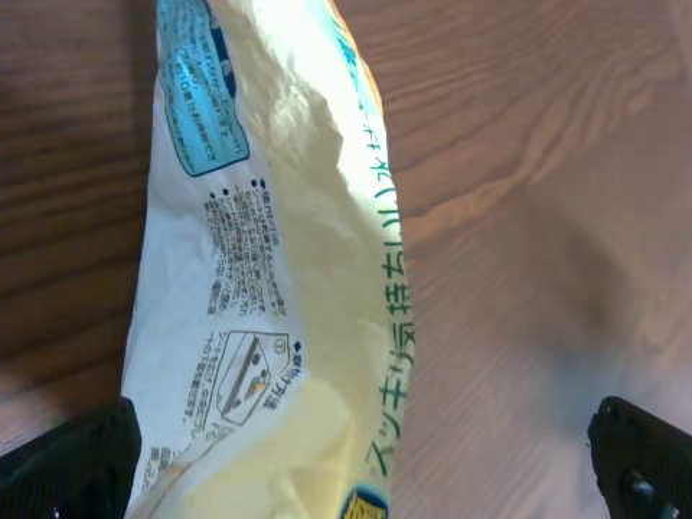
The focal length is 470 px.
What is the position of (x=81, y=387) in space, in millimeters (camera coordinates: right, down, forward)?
(-82, 40, 147)

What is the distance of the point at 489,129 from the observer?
30.4cm

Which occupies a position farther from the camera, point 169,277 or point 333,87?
point 169,277

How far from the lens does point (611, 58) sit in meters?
0.462

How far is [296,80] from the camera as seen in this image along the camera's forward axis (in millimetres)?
102

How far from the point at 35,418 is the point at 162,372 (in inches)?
1.54

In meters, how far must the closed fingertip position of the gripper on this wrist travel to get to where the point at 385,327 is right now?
0.021

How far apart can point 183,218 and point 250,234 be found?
0.038m

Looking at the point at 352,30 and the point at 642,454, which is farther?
the point at 352,30

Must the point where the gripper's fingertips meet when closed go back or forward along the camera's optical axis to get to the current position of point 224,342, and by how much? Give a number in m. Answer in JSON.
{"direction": "forward", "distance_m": 0.030}

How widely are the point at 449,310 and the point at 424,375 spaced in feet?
0.131

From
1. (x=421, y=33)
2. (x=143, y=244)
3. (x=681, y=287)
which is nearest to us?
(x=143, y=244)

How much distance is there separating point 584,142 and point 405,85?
218mm

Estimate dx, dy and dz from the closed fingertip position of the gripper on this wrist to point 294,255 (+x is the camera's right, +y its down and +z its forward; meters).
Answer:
(-0.014, -0.035, 0.013)

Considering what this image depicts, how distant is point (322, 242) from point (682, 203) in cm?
59.8

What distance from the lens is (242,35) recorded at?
4.23 inches

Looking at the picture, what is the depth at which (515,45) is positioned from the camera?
1.121 ft

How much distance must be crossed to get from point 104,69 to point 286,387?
0.131 meters

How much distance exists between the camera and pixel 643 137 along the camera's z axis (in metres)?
0.486

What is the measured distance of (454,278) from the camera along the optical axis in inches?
10.33

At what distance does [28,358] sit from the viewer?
0.140 m

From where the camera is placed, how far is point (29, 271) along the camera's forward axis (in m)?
0.143

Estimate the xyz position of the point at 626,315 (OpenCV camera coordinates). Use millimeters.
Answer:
(245, 48, 398)

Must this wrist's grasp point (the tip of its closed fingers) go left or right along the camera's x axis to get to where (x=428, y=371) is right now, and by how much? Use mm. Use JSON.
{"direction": "right", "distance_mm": 41}

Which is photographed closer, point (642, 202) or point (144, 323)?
point (144, 323)

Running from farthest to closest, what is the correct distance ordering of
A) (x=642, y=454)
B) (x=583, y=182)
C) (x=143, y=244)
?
1. (x=583, y=182)
2. (x=143, y=244)
3. (x=642, y=454)

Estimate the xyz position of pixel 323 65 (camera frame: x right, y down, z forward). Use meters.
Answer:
(-0.005, -0.042, 0.102)
